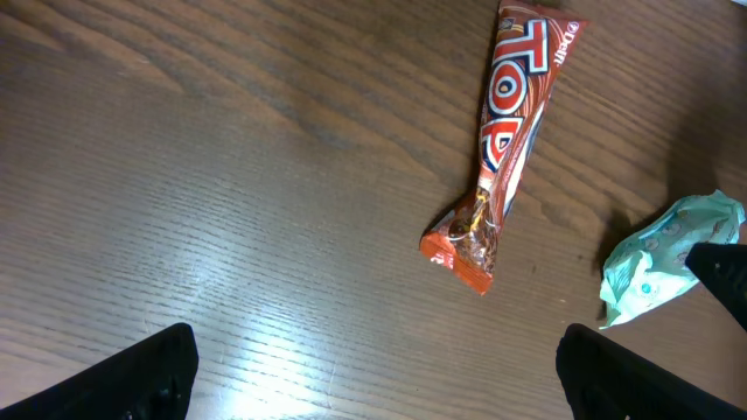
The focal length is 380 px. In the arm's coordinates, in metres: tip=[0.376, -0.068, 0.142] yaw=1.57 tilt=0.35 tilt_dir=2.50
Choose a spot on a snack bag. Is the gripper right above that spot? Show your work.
Snack bag: at (538, 33)
Where the gripper would land: (323, 222)
Error right in the image ≈ 0.120 m
Error up in the image ≈ 0.113 m
Image right, in the arm's axes = (cos(yaw), sin(yaw)) = (cos(1.57), sin(1.57)) = (0.001, 1.000)
Image up, in the arm's axes = (-sin(yaw), cos(yaw)) = (-1.000, 0.001)
Move = error right × image right + error up × image up = 0.120 × (0.001, 1.000) + 0.113 × (-1.000, 0.001) = (-0.113, 0.120) m
New position = tip + move = (0.376, -0.068) + (-0.113, 0.120) = (0.263, 0.052) m
Length of the move = √((-0.113)² + 0.120²) = 0.165 m
Lined up (within 0.02 m)? 0.165 ≥ 0.02, so no
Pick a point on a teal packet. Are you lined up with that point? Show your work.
Teal packet: at (649, 278)
Where the gripper would land: (323, 222)
Error right in the image ≈ 0.212 m
Error up in the image ≈ -0.037 m
Image right, in the arm's axes = (cos(yaw), sin(yaw)) = (cos(1.57), sin(1.57)) = (0.001, 1.000)
Image up, in the arm's axes = (-sin(yaw), cos(yaw)) = (-1.000, 0.001)
Move = error right × image right + error up × image up = 0.212 × (0.001, 1.000) + (-0.037) × (-1.000, 0.001) = (0.037, 0.212) m
New position = tip + move = (0.376, -0.068) + (0.037, 0.212) = (0.413, 0.144) m
Length of the move = √(0.037² + 0.212²) = 0.215 m
Lined up (within 0.02 m)? 0.215 ≥ 0.02, so no
